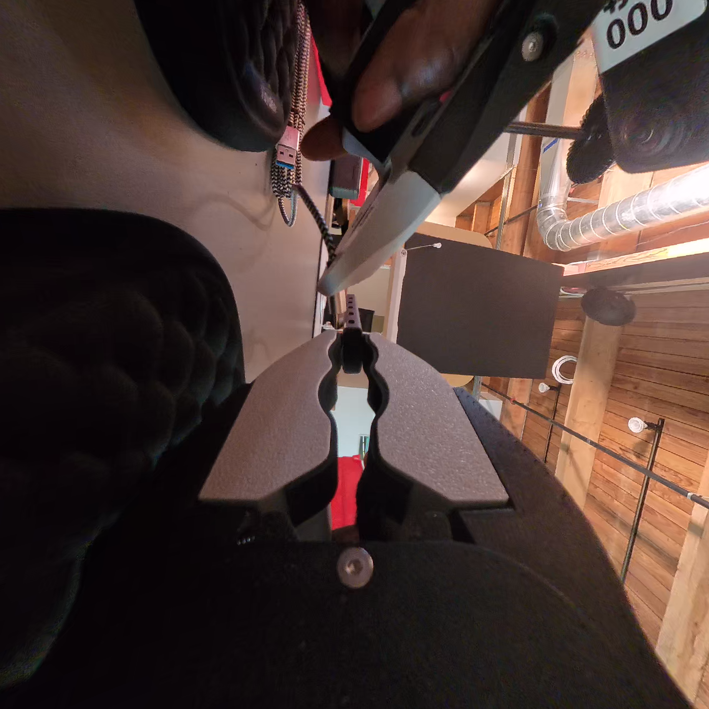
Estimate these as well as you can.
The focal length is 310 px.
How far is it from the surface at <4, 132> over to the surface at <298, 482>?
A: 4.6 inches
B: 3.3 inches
B: 3.3 inches
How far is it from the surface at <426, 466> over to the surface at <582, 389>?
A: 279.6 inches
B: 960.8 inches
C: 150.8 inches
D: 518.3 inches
C: 150.8 inches
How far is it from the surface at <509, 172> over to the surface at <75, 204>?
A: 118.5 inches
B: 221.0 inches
B: 221.0 inches
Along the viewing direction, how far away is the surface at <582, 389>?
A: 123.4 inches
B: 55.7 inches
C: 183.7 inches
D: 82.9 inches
A: 123.4 inches
